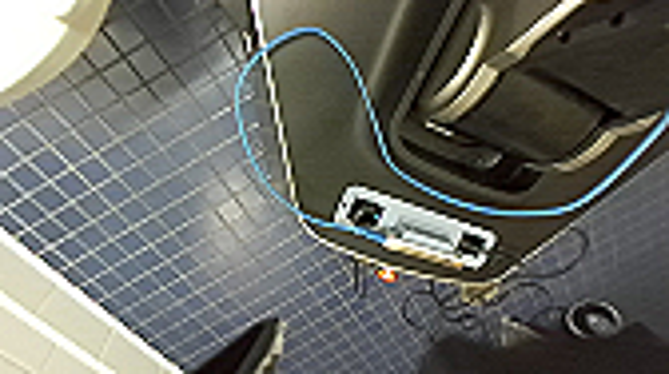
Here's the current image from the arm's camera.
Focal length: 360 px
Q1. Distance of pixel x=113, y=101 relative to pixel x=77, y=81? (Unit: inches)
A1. 2.4in.

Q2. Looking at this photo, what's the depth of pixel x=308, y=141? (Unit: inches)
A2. 14.9in.

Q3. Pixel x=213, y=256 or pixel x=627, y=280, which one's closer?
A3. Pixel x=213, y=256.

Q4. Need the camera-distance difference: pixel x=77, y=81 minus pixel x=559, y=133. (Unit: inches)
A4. 10.8in.

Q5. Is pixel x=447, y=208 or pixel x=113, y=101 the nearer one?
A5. Pixel x=447, y=208.

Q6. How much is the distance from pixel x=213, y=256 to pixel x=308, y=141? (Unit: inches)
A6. 20.9in.

